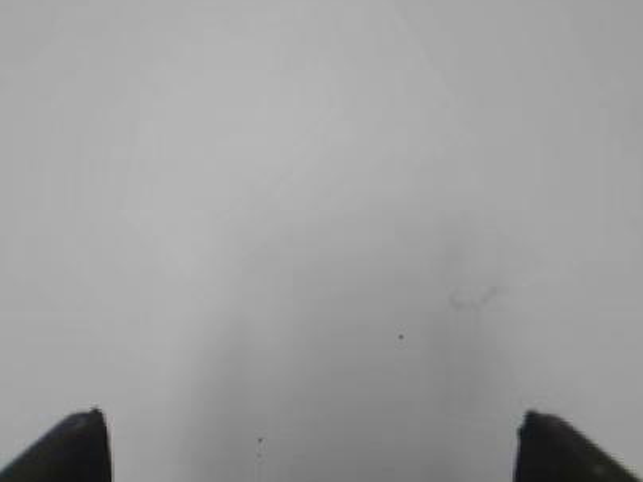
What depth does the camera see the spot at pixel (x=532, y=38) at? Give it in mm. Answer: 267 mm
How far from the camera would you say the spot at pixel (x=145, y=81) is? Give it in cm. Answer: 27.1 cm
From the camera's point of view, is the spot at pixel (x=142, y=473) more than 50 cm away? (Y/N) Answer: N
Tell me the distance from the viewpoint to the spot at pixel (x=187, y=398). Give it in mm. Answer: 267 mm
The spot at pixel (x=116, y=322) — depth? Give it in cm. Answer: 26.8 cm
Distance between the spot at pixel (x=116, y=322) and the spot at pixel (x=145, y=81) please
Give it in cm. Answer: 8.4 cm
